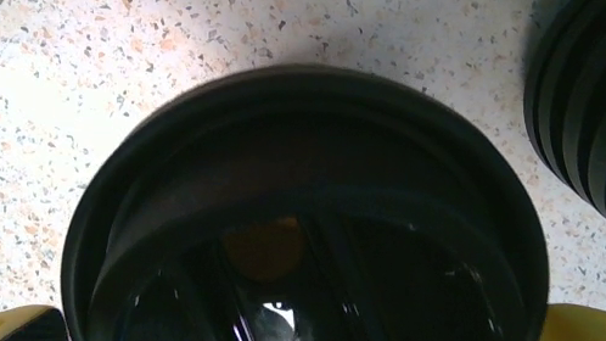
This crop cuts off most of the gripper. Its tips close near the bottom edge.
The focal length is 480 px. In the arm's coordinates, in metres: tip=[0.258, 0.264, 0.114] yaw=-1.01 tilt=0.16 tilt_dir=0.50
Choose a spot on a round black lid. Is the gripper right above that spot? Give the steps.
Round black lid: at (301, 305)
Going straight down, the gripper lands at: (297, 328)
Gap right in the picture ≈ 0.001 m
Gap up in the picture ≈ 0.015 m
Picture right, in the arm's axes = (cos(yaw), sin(yaw)) = (cos(-1.01), sin(-1.01)) = (0.532, -0.847)
Picture up, in the arm's axes = (-sin(yaw), cos(yaw)) = (0.847, 0.532)
Move = gap right * picture right + gap up * picture up = 0.001 * (0.532, -0.847) + 0.015 * (0.847, 0.532) = (0.013, 0.007) m
Target = tip + move = (0.258, 0.264) + (0.013, 0.007) = (0.271, 0.271) m
Length of the move = sqrt(0.013^2 + 0.007^2) = 0.015 m
Lined up (within 0.02 m)? 0.015 < 0.02, so yes
